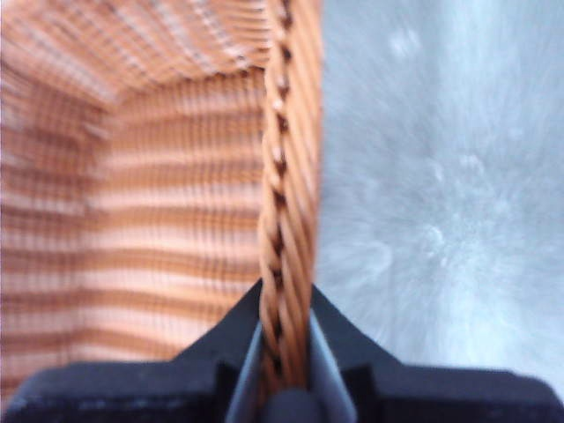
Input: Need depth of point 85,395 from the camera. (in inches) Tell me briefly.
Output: It's about 2.1 inches away.
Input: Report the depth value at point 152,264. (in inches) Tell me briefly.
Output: Looks like 7.5 inches.
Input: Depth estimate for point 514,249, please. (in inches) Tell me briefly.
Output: The depth is 6.7 inches.
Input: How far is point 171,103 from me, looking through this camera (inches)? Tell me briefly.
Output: It's about 7.6 inches away.
